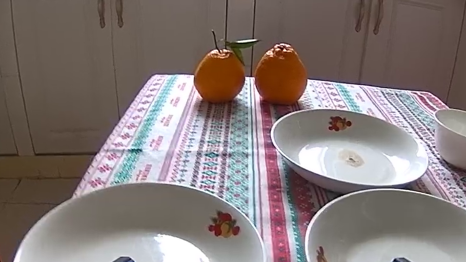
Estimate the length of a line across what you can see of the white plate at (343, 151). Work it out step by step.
Physical size: about 17.7 cm
Edge pixels: (271, 138), (426, 167)
Size in the image = sqrt((426 - 271)^2 + (167 - 138)^2) = 158 px
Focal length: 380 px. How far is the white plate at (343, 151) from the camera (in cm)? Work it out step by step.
Distance = focal length * physical size / size in the image = 380 * 17.7 / 158 = 42.6 cm
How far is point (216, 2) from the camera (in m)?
1.097
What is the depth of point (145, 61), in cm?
116.8
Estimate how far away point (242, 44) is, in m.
0.550
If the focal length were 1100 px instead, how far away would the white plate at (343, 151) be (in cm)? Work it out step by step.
Distance = focal length * physical size / size in the image = 1100 * 17.7 / 158 = 123.2 cm
